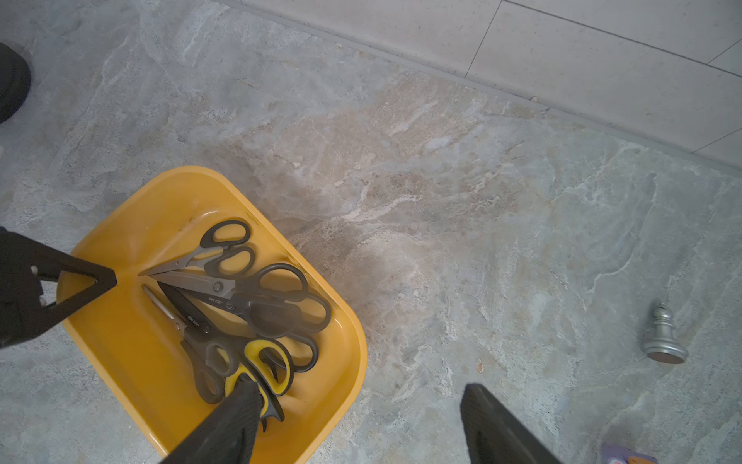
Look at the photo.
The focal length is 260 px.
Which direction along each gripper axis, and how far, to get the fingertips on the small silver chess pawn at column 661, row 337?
302 mm to the right, 104 mm down, 135 mm forward
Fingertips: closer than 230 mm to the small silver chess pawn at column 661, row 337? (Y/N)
N
